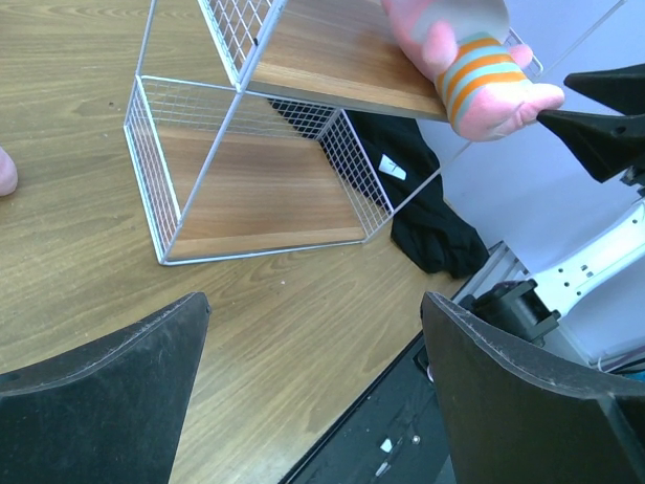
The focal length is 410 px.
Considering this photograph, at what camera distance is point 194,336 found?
0.137 meters

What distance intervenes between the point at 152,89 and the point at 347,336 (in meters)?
0.426

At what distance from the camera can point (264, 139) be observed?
61.5cm

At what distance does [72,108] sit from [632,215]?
0.687m

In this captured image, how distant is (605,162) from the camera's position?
1.093ft

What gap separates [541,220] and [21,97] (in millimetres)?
820

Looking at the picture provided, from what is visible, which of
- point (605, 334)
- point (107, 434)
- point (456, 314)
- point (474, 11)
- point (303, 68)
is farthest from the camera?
point (605, 334)

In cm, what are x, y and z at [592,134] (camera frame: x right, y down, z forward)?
(21.7, -8.6, 32.5)

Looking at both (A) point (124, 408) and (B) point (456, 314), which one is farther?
(B) point (456, 314)

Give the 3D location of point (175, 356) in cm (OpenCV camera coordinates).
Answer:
(-4.4, 3.4, 12.1)

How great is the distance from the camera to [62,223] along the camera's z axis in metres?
0.410

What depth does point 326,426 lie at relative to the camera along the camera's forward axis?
43.8 centimetres

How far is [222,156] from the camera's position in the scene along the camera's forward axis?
1.815ft

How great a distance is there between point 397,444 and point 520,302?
231 mm

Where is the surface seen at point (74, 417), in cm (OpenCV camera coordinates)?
(-4.5, 3.2, 7.4)

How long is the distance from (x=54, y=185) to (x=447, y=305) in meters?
0.444

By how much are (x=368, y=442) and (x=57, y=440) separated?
1.441 ft

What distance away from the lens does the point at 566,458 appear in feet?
0.195

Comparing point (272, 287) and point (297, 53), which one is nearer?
point (297, 53)

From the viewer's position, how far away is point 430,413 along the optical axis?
516 mm

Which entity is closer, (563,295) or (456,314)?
(456,314)

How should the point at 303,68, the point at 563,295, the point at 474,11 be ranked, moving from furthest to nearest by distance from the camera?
the point at 563,295
the point at 474,11
the point at 303,68

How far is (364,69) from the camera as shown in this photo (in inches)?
14.18
